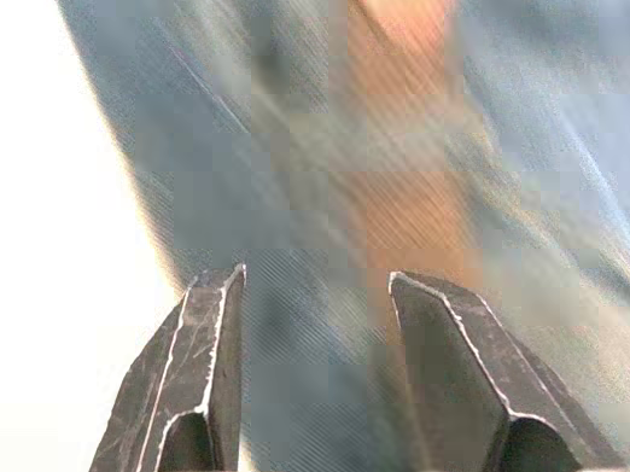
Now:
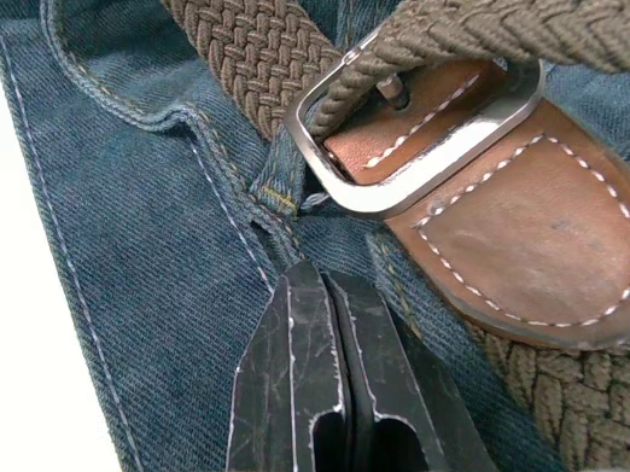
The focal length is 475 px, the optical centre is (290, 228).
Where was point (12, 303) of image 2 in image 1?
[15, 78]
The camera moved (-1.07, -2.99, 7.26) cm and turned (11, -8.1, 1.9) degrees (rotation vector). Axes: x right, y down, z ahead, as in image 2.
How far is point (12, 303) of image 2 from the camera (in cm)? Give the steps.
Match in image 1: (15, 78)
Lens distortion: small
Corrected for the turn = (15, 78) rotated by (-11, 8.1, -1.9) degrees = (104, 187)
Shift in y = 187 - 303 = -116 px
Pixels from centre = 187 - 228 = -41 px
Depth = (focal length × move down - pixels from centre × move ahead) / shift = (475 × (-2.99) - (-41) × 7.26) / (-116) = (-1420.25 - (-297.66)) / (-116) = -1122.59 / (-116) = 9.7 cm
